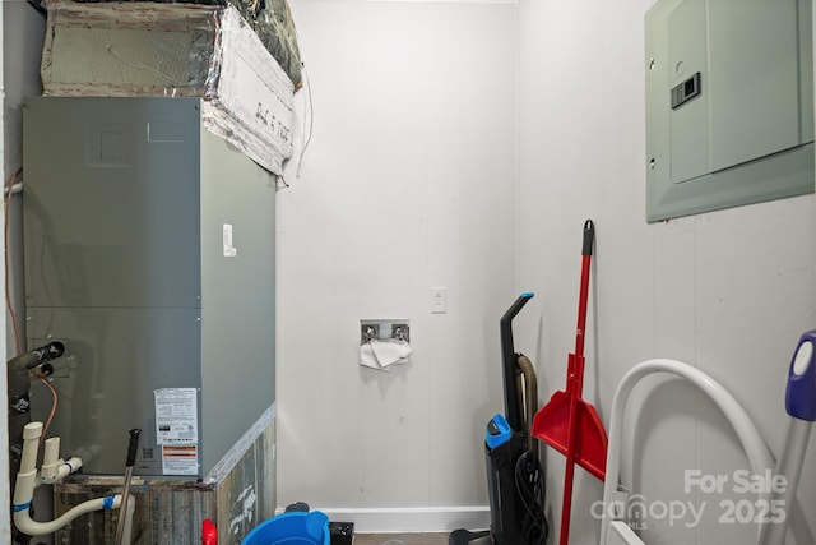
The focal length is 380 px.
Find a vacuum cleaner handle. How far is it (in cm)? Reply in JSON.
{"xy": [511, 365], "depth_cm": 134.0}
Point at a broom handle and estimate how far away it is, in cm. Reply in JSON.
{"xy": [584, 286], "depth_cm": 107.5}
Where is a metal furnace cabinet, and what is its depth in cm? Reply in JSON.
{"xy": [149, 281], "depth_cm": 106.8}
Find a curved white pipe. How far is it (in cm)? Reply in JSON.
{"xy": [31, 483], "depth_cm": 99.0}
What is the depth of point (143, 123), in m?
1.060
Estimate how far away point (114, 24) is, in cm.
110.3
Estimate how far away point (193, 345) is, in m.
1.069
